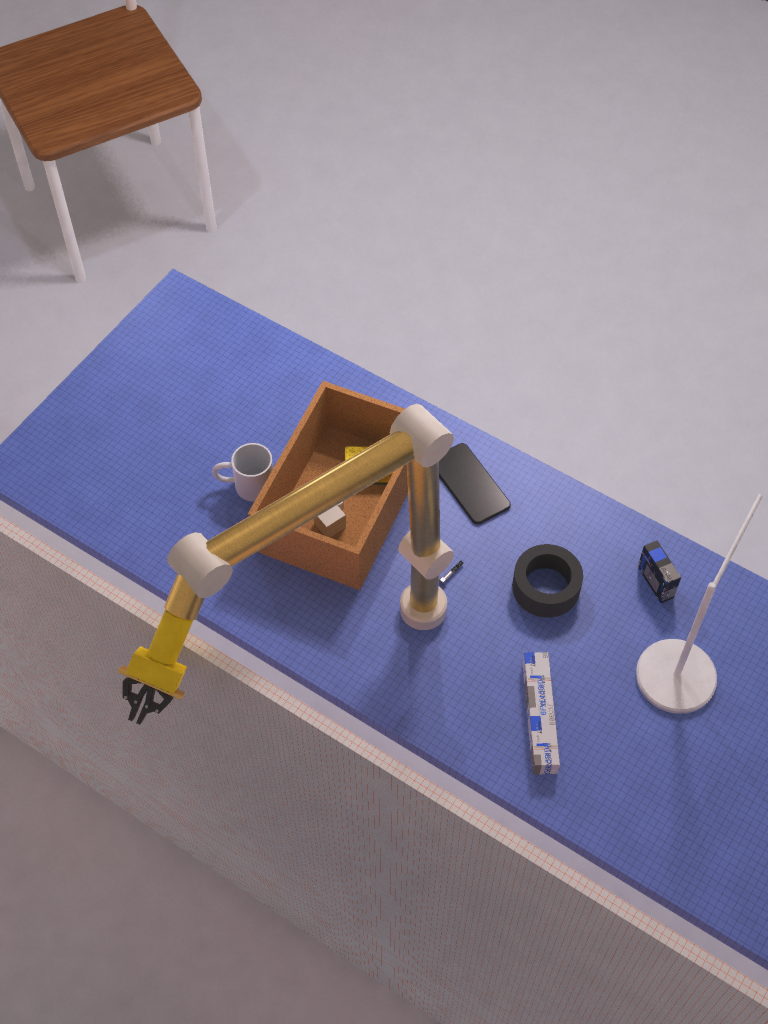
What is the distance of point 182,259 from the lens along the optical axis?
3.78 meters

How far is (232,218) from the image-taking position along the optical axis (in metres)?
3.86

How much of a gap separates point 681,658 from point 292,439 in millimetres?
742

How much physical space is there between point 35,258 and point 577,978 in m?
2.54

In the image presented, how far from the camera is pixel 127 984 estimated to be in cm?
277.1

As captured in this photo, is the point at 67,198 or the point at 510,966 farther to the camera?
the point at 67,198

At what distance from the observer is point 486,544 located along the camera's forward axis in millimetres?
2440

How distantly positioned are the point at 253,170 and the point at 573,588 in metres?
2.07

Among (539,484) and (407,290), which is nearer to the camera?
(539,484)

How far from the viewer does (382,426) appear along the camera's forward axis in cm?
250.0

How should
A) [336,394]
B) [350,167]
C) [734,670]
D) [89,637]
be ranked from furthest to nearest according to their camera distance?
[350,167]
[336,394]
[734,670]
[89,637]

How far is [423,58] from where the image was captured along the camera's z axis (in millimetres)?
4208

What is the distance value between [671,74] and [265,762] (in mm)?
2842

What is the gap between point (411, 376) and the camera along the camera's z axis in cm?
357.2

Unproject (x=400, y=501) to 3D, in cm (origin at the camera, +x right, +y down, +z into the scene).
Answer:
(2.9, -1.8, 245.8)

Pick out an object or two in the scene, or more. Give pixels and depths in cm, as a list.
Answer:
- mug [247, 470]: 251.8 cm
- block [331, 521]: 241.5 cm

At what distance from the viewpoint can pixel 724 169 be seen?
12.993 feet

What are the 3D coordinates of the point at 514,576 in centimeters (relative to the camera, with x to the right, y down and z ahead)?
(21.7, 10.7, 235.3)
